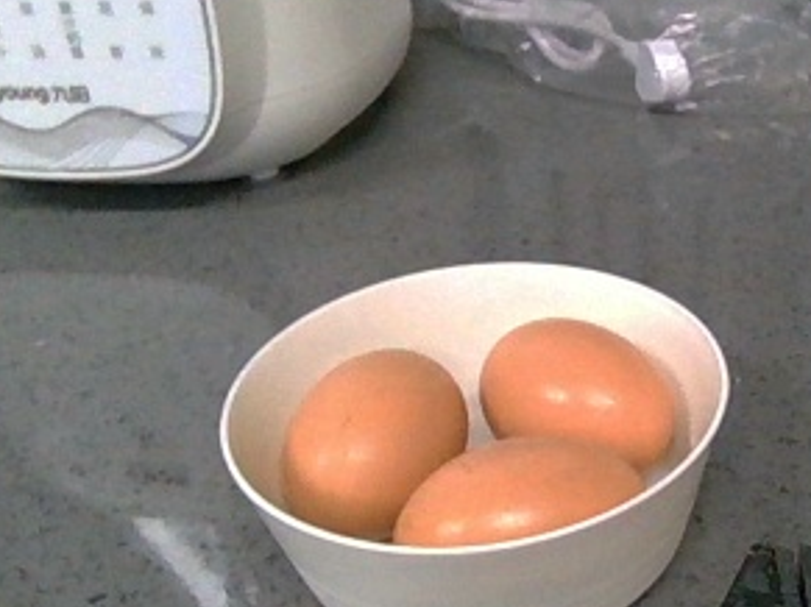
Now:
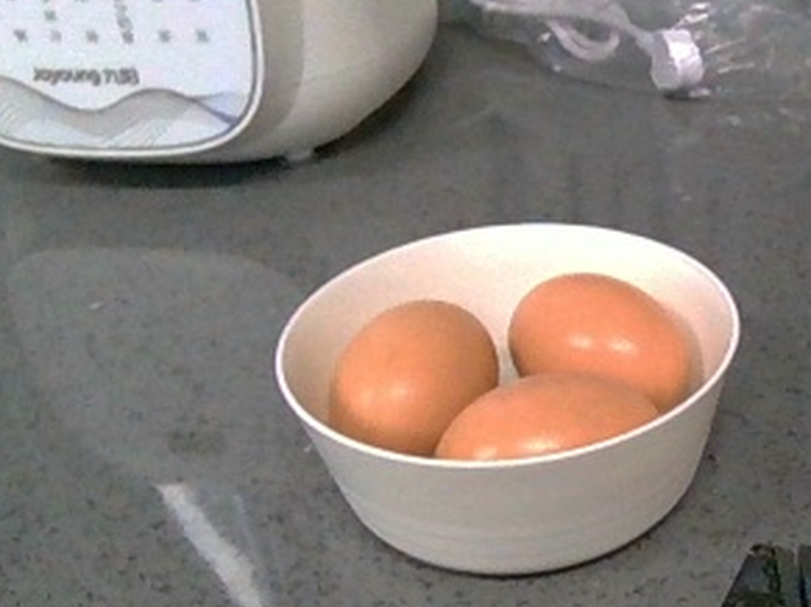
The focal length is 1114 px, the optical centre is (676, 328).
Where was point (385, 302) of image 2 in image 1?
[343, 353]
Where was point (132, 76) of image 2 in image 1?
[82, 94]
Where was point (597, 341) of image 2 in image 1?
[575, 395]
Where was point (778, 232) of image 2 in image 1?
[769, 260]
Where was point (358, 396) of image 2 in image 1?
[310, 467]
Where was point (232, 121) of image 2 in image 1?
[190, 141]
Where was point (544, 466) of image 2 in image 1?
[514, 551]
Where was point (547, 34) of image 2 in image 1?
[527, 43]
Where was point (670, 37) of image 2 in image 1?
[655, 48]
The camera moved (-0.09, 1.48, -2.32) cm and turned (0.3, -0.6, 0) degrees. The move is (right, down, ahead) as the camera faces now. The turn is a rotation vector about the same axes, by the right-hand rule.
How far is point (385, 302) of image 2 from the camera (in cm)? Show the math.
Match in image 1: (343, 353)
Lens distortion: small
With the camera's turn undone = (343, 353) rotated by (-0.3, 0.6, 0) degrees = (356, 359)
Disparity in y = 359 - 302 = 57 px
Pixels from centre = 359 - 328 = 31 px
Depth = (focal length * move down - pixels from centre * move ahead) / disparity = (1114 * 1.48 - 31 * (-2.32)) / 57 = (1648.72 - (-71.92)) / 57 = 1720.64 / 57 = 30.2 cm
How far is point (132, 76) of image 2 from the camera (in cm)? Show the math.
Match in image 1: (82, 94)
Lens distortion: small
With the camera's turn undone = (82, 94) rotated by (-0.3, 0.6, 0) degrees = (98, 101)
Disparity in x = 98 - 132 = -34 px
Pixels from centre = 98 - 676 = -578 px
Depth = (focal length * move right - pixels from centre * move ahead) / disparity = (1114 * (-0.09) - (-578) * (-2.32)) / (-34) = (-100.26 - 1340.96) / (-34) = -1441.22 / (-34) = 42.4 cm
